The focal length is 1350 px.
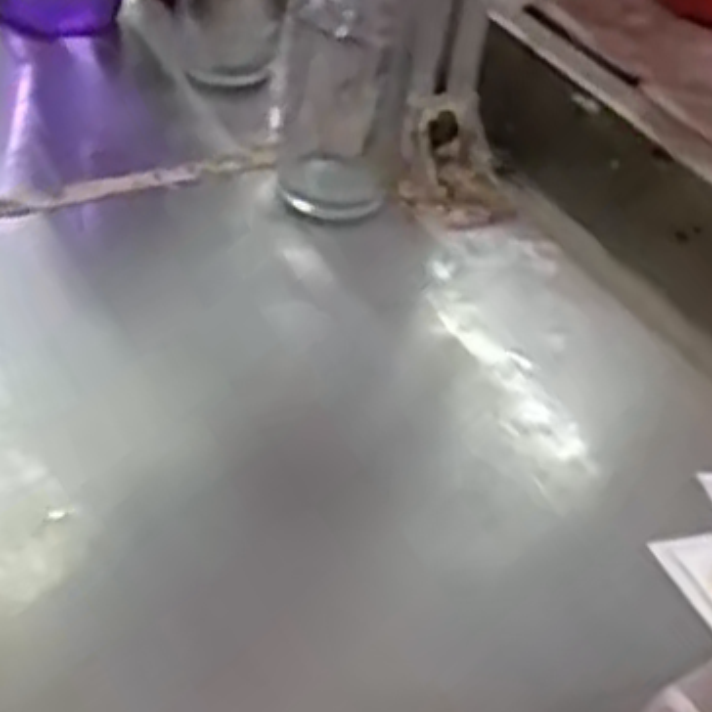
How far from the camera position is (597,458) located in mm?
508

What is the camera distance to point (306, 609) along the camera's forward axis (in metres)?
0.517

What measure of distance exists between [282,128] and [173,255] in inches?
3.56

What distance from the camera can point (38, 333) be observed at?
1.671 feet

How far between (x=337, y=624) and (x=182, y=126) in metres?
0.279

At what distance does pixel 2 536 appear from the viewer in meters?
0.425

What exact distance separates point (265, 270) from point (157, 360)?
3.19 inches

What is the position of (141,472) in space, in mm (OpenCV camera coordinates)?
(-79, 43, 495)

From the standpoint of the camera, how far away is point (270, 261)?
58.8 cm

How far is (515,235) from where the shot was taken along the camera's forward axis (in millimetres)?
609

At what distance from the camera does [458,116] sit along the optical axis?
62.4 centimetres

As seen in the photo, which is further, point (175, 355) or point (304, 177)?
point (304, 177)

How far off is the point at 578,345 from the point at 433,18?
157 millimetres

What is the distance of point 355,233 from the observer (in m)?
0.607

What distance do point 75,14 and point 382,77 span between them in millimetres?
188

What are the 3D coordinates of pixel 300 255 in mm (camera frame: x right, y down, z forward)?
(-25, -45, 594)

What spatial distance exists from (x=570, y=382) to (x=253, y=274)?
14.4cm

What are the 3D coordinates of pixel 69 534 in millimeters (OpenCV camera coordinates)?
(-95, 59, 441)

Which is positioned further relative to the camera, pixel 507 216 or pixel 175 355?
pixel 507 216

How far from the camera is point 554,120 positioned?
667 millimetres
